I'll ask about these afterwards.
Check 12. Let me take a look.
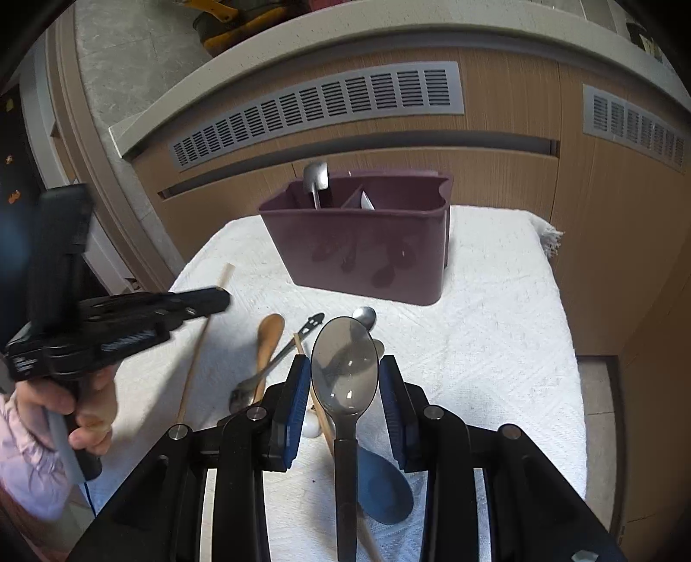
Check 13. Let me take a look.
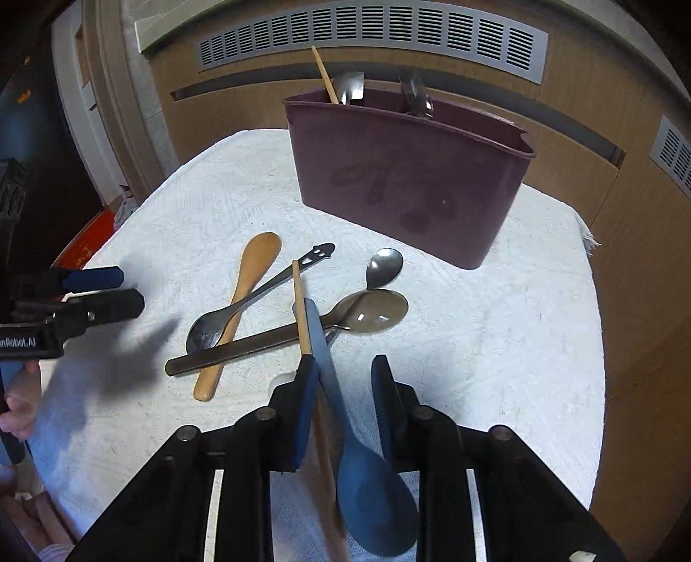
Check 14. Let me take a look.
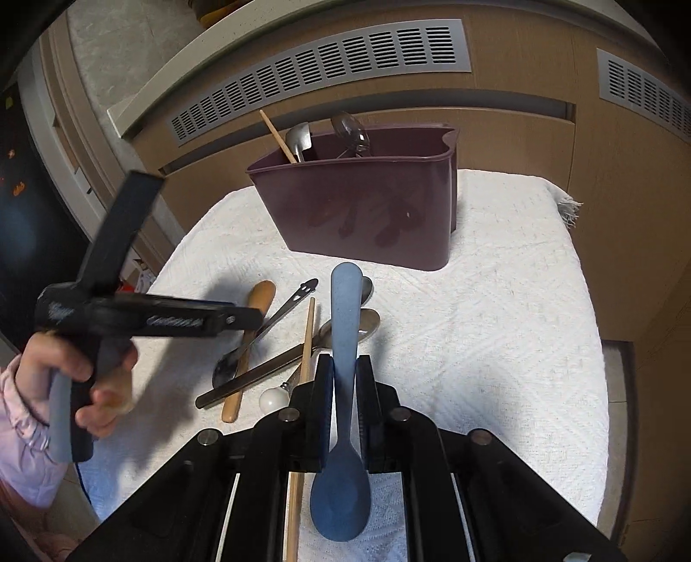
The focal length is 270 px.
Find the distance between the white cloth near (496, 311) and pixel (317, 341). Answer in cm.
14.0
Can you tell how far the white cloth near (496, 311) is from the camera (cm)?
17.8
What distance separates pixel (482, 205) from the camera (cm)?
26.3
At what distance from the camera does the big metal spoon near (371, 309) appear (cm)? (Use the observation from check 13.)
17.0
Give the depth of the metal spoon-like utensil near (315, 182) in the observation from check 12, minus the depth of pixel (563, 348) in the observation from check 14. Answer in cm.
14.2
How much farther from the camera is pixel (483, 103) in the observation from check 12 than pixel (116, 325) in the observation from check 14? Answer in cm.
15.4
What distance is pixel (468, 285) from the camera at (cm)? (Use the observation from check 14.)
20.0
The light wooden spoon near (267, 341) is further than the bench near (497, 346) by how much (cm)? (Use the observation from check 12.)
5.6
